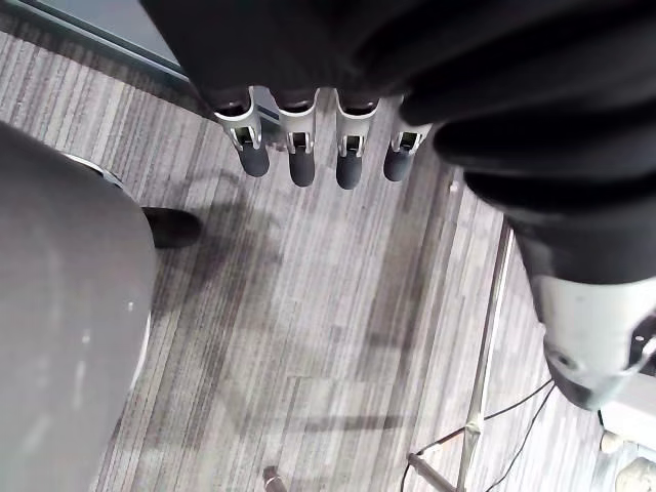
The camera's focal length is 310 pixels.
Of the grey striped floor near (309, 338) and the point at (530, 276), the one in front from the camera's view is the point at (530, 276).
